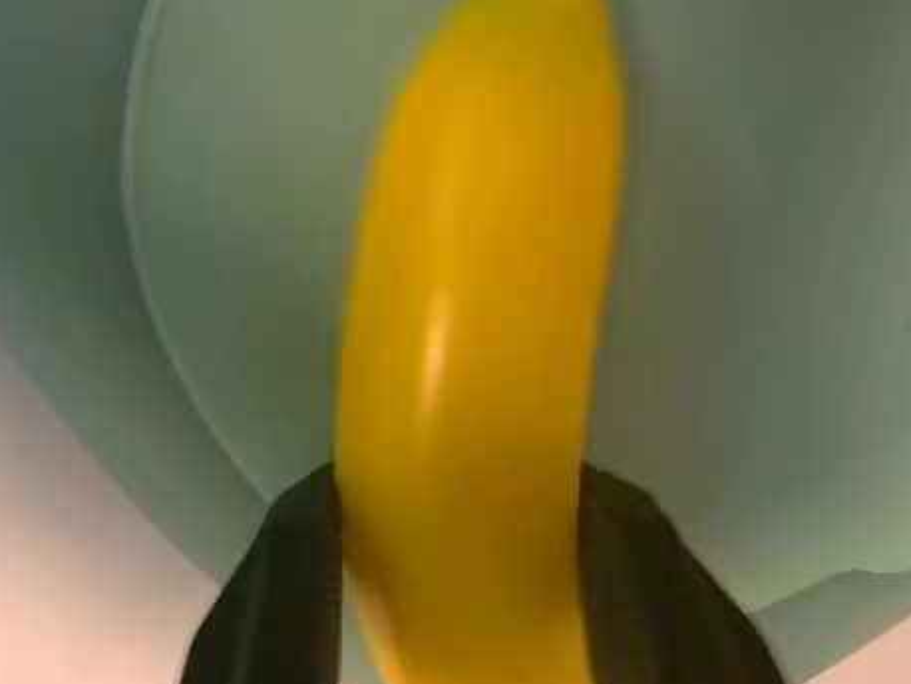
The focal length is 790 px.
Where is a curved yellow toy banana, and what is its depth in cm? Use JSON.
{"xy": [492, 199], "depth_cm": 10.0}
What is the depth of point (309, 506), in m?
0.11
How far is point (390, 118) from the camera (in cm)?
11.9
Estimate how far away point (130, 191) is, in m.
0.12
